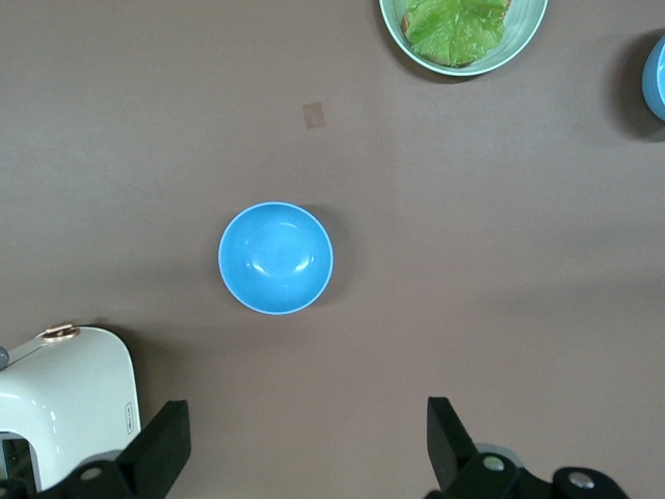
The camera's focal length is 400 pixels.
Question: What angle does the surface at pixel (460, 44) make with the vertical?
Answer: Approximately 74°.

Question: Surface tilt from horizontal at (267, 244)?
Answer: Approximately 3°.

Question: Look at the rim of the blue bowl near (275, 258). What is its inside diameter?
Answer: Approximately 13 cm.

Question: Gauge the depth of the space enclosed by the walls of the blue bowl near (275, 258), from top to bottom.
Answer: Approximately 4 cm.

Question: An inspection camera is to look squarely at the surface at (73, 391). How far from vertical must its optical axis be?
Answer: Approximately 85°.

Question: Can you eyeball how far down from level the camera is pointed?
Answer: Approximately 82°.

